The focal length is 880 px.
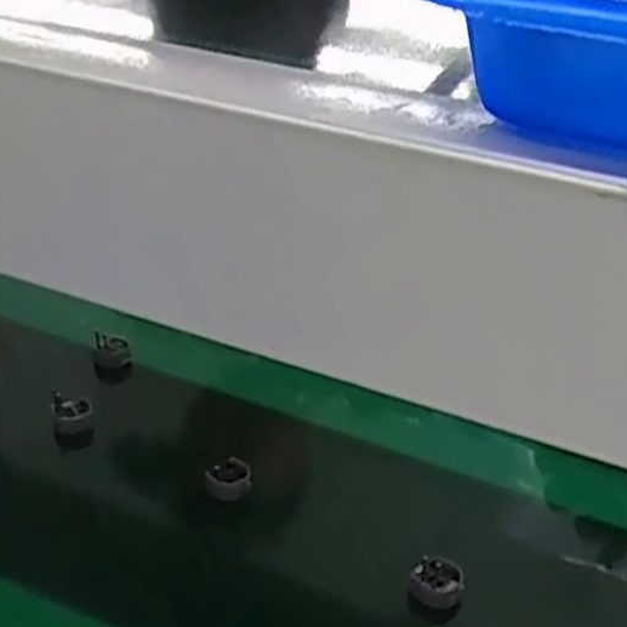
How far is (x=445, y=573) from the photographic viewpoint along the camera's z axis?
478 mm

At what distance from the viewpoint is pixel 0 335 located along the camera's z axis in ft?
2.66

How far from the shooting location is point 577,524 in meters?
0.67

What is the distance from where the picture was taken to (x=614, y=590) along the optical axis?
805mm

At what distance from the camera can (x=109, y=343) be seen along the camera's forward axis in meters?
0.67

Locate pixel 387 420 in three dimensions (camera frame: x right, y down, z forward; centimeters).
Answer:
(6.1, 8.9, 72.3)

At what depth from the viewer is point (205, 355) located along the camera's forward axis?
677 millimetres

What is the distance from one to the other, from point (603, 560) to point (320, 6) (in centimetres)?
47.4

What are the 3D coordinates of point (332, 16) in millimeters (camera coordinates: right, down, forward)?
(15, -232, 707)

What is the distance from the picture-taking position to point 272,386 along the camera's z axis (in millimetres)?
699

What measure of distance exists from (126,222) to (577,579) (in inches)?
26.78

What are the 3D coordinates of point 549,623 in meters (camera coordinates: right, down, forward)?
(0.228, 0.299, 0.829)

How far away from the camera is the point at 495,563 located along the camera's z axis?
82.8 cm

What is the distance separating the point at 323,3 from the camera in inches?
26.63

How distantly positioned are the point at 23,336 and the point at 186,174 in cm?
59.3

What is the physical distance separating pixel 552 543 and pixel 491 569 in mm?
159
